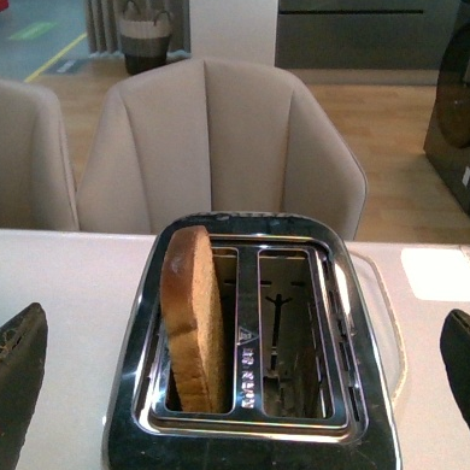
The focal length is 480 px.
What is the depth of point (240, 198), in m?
0.925
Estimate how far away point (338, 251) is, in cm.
36.7
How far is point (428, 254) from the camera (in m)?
0.675
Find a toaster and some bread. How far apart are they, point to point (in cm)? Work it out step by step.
Toaster: pixel (366, 405), depth ≈ 25.4 cm
Bread: pixel (193, 321), depth ≈ 26.8 cm
Offset across the image ≈ 10.2 cm
Depth offset = 26.8 − 25.4 = 1.4 cm
Straight-line distance = √(offset across the image² + depth offset²) = √(10.2² + 1.4²) = 10.3 cm
